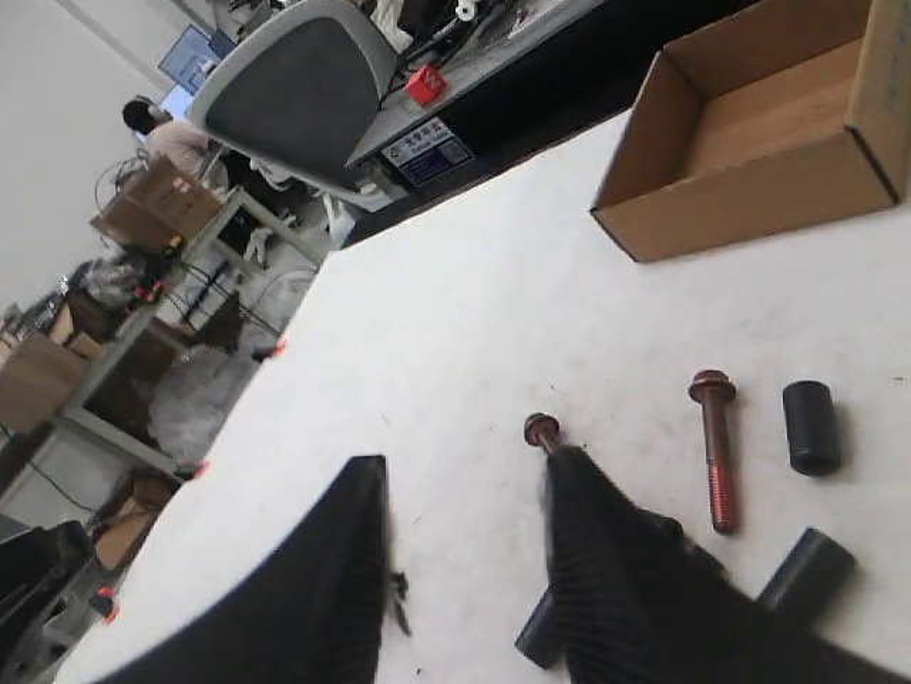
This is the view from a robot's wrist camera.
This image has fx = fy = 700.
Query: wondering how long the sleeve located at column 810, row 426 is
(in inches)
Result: Measured end to end, the sleeve located at column 810, row 426 is approximately 1.6 in.
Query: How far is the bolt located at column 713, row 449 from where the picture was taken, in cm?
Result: The range from the camera to the bolt located at column 713, row 449 is 31.5 cm.
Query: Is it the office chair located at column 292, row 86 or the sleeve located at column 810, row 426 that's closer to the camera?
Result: Between the office chair located at column 292, row 86 and the sleeve located at column 810, row 426, the lens is nearest to the sleeve.
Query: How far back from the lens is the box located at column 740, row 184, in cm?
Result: The box located at column 740, row 184 is at a depth of 37.4 cm.
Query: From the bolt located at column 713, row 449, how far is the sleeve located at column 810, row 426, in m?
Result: The distance from the bolt located at column 713, row 449 to the sleeve located at column 810, row 426 is 0.046 m.
